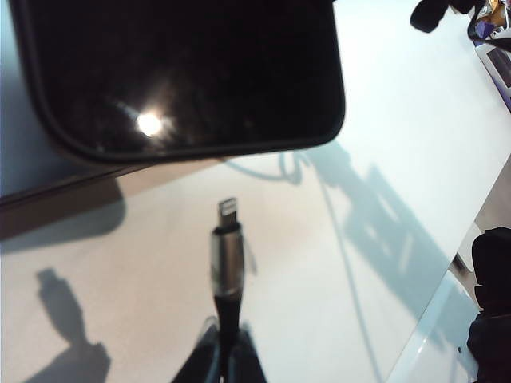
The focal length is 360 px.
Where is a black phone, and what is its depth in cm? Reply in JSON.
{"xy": [137, 81], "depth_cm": 7.5}
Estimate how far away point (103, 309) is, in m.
0.15
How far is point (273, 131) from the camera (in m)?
0.09
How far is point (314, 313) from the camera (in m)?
0.23
